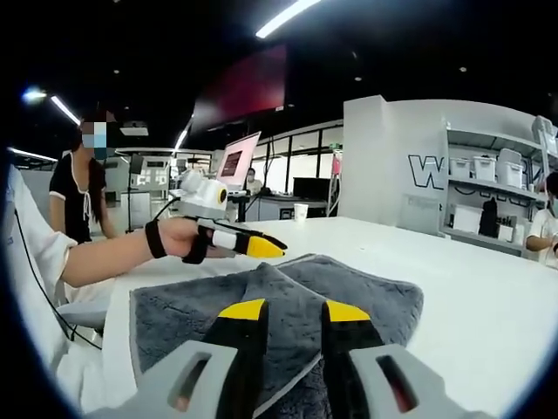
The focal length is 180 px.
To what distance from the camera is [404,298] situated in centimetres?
20.1

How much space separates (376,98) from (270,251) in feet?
10.16

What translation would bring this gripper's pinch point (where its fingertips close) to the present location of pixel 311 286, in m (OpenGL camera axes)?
(0.021, -0.043, -0.123)

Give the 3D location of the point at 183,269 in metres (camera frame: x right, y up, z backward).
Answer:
(-0.196, -0.094, -0.290)

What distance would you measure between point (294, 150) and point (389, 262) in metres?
4.59

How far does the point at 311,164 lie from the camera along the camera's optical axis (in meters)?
4.19

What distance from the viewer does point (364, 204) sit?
103.14 inches

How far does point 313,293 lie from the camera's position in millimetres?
216

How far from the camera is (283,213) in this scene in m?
2.42

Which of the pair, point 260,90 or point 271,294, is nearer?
point 271,294

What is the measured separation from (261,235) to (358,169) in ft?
8.86

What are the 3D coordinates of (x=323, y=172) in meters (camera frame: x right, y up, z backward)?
(0.766, 1.024, -3.969)

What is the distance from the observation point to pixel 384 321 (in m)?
0.17

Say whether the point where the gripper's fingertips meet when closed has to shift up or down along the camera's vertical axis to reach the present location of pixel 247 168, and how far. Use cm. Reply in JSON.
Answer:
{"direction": "up", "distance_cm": 24.1}

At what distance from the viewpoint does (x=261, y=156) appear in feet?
17.50

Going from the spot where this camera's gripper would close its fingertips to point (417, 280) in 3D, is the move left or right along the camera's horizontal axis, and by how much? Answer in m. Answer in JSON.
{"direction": "right", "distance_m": 0.252}

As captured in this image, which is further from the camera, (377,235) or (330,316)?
(377,235)

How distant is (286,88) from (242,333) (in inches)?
26.58

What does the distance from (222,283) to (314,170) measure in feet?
13.59

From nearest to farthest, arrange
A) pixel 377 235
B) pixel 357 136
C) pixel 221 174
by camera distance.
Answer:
pixel 377 235 → pixel 221 174 → pixel 357 136

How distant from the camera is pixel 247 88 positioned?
0.59 metres

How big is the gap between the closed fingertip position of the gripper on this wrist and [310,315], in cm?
6.9

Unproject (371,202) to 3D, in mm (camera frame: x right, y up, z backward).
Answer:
(1217, 240, -2526)

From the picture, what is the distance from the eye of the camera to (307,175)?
4.30 m

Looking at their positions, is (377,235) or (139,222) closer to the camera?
(377,235)

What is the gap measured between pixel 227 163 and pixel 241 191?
0.26 m

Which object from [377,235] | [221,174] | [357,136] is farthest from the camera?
[357,136]
